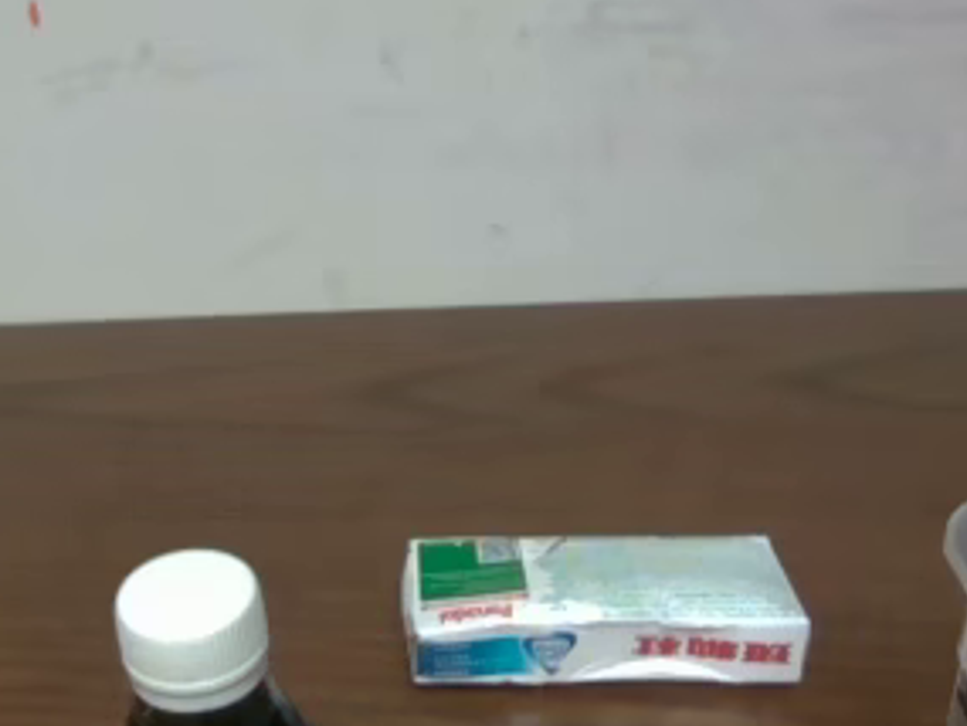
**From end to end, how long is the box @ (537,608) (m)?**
0.119 metres

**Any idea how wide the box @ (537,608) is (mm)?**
47 millimetres

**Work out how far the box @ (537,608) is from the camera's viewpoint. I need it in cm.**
33.5 centimetres

